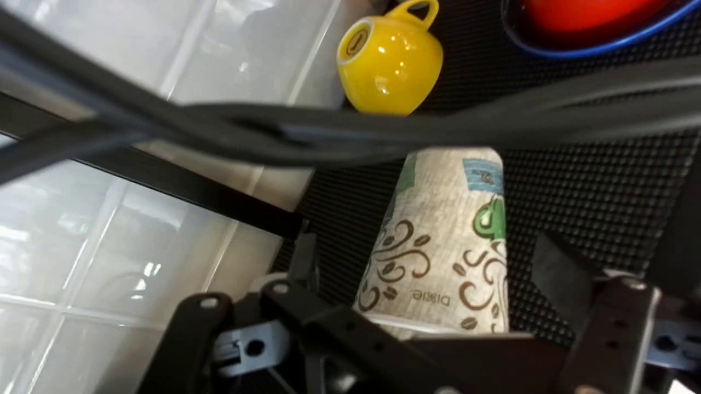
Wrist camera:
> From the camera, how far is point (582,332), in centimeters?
Its depth is about 8.9 centimeters.
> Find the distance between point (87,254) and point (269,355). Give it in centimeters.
Around 28.9 centimeters, point to point.
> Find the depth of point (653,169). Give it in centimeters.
It's about 20.1 centimeters away.
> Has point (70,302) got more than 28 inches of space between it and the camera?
no
